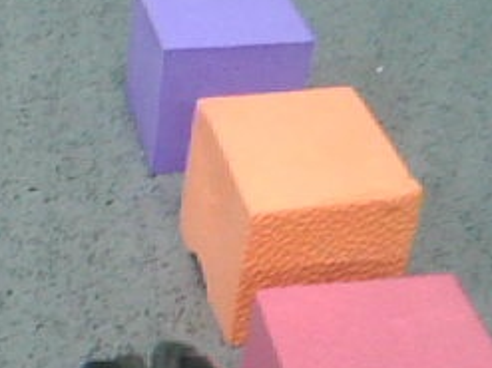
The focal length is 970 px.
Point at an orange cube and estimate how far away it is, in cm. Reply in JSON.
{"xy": [299, 191], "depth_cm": 30.3}
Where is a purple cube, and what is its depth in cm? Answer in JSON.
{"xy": [212, 32], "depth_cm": 37.7}
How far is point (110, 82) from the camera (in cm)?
45.4
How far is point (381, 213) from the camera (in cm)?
30.7
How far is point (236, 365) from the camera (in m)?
0.326
